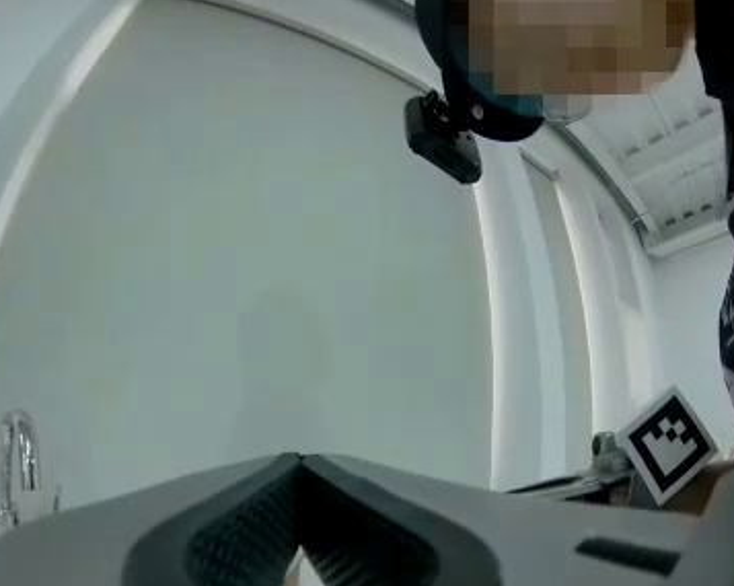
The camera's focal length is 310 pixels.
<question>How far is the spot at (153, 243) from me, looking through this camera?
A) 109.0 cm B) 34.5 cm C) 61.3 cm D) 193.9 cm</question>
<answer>C)</answer>
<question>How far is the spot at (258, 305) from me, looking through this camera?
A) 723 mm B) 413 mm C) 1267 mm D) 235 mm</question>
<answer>A)</answer>
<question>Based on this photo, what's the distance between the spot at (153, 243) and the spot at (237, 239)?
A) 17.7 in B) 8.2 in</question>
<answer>B)</answer>
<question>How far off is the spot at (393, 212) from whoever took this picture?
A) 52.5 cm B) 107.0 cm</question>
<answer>B)</answer>
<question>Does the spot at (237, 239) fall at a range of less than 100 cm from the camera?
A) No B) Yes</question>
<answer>B)</answer>
